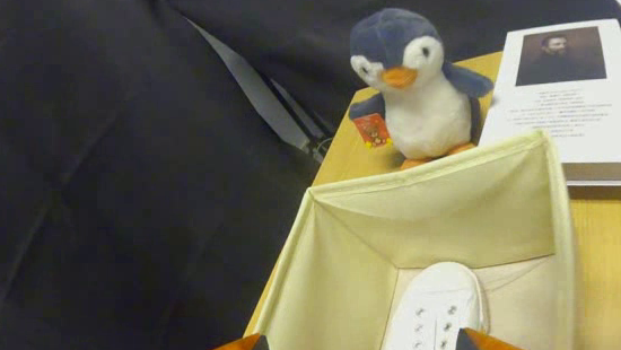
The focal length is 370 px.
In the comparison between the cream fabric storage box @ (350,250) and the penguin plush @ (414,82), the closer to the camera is the cream fabric storage box.
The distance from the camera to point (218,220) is 0.889 m.
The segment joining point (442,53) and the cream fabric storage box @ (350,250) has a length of 0.251 m.
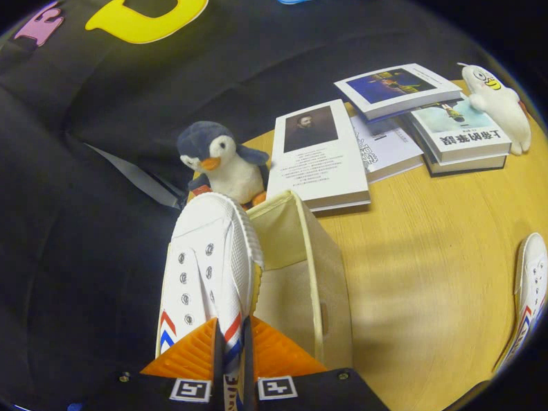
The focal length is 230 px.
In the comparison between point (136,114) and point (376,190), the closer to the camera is point (376,190).
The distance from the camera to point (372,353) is 0.225 m.
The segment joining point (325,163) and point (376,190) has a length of 0.103 m.
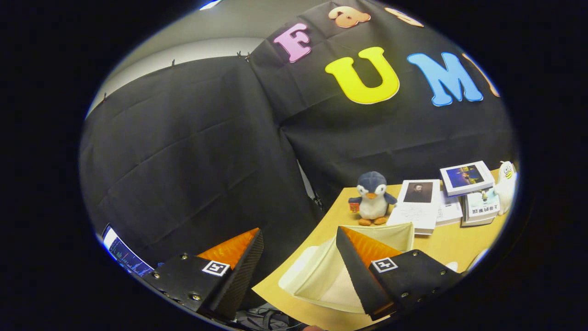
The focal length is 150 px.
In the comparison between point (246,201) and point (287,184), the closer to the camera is point (246,201).
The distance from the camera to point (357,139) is 0.764 m.
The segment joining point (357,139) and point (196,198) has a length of 0.903 m.
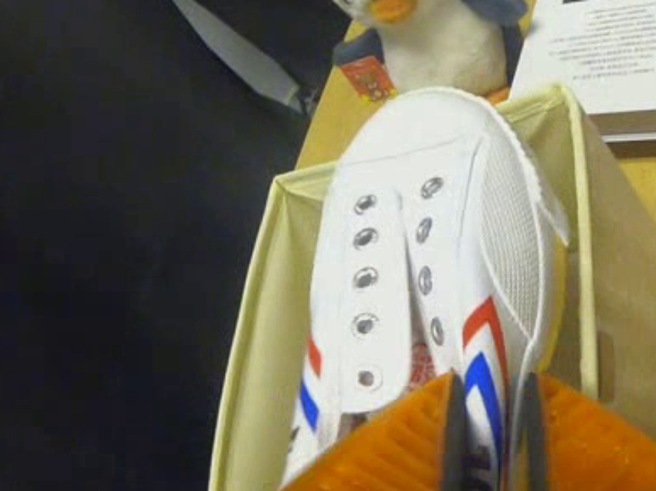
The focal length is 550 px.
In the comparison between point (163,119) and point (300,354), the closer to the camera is point (300,354).
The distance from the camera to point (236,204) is 1.010 m.
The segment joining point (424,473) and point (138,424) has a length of 0.857 m.
